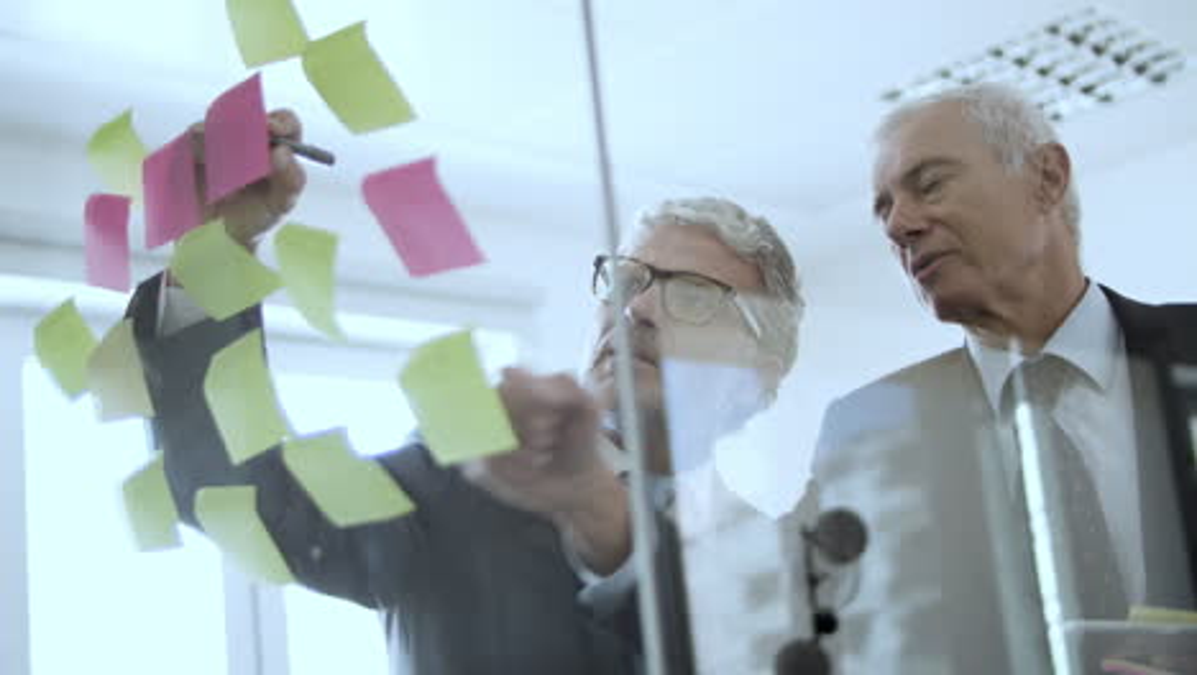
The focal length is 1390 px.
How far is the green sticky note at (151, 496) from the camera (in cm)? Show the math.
Opposite edges: (151, 458), (175, 547)
Real span ≈ 5.8 cm
Span in pixels = √((175 − 151)² + (547 − 458)²) = 92 px
Depth = focal length × real span / span in pixels = 1390 × 5.8 / 92 = 87.6 cm
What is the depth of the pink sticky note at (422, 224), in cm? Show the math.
Opposite edges: (392, 166), (445, 272)
Real span ≈ 6.8 cm
Span in pixels = √((445 − 392)² + (272 − 166)²) = 119 px
Depth = focal length × real span / span in pixels = 1390 × 6.8 / 119 = 79.4 cm
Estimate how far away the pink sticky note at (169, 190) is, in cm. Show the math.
Opposite edges: (172, 139), (176, 239)
Real span ≈ 6.4 cm
Span in pixels = √((176 − 172)² + (239 − 139)²) = 100 px
Depth = focal length × real span / span in pixels = 1390 × 6.4 / 100 = 89.0 cm
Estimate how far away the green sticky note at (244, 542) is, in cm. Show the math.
Opposite edges: (197, 491), (293, 582)
Real span ≈ 7.7 cm
Span in pixels = √((293 − 197)² + (582 − 491)²) = 132 px
Depth = focal length × real span / span in pixels = 1390 × 7.7 / 132 = 81.1 cm
